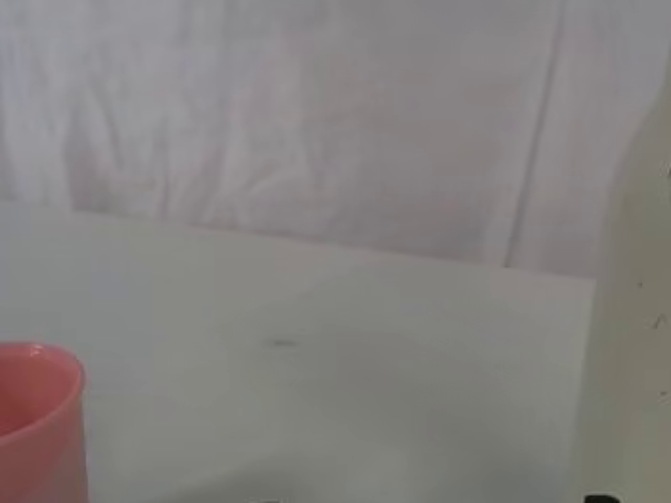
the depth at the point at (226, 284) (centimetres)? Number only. 54
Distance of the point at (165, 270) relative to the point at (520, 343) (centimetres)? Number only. 27
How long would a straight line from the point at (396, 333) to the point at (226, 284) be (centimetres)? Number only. 14
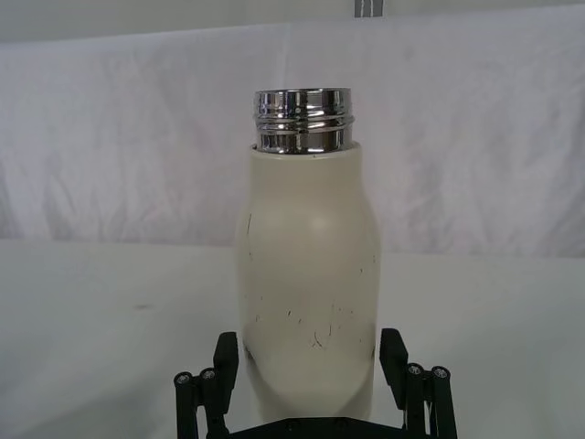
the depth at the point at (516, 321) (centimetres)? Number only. 35
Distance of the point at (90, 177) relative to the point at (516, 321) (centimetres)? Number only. 65
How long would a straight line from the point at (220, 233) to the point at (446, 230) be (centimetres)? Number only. 36
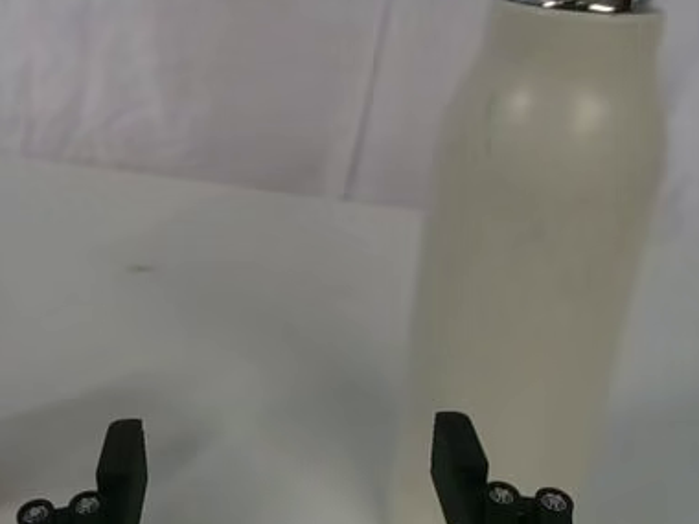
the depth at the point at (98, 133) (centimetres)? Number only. 67
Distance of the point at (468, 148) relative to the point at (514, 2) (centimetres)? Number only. 4
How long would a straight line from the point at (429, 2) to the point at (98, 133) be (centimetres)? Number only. 33
